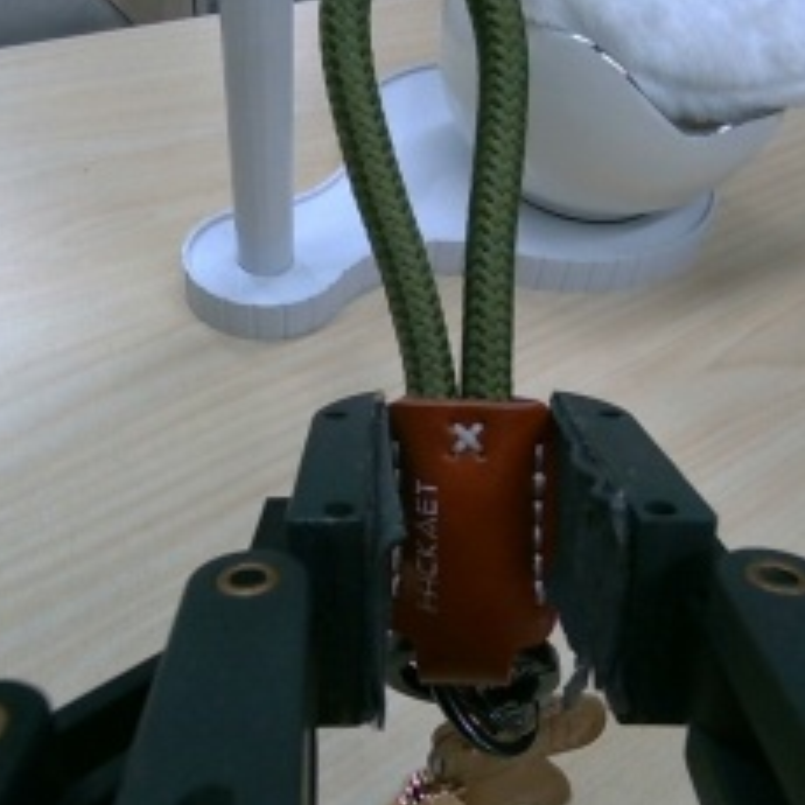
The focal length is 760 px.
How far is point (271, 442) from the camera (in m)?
0.23
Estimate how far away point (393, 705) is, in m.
0.19
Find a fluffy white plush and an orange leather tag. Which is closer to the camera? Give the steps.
Fluffy white plush: at (733, 50), depth: about 24.8 cm
Orange leather tag: at (470, 610), depth: about 8.8 cm
Comparison: 8.8 < 24.8
Answer: orange leather tag
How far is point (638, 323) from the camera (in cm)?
29.3
